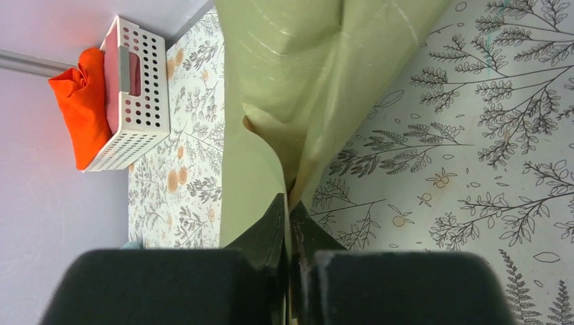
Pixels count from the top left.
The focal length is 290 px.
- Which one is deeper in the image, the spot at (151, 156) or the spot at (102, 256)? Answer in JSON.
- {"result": "spot at (151, 156)"}
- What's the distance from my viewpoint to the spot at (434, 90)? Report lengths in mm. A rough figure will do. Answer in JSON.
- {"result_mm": 200}
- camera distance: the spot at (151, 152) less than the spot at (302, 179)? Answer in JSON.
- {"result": false}
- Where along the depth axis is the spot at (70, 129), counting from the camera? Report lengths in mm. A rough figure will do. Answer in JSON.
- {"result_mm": 497}
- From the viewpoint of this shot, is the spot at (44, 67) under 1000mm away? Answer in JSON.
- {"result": true}
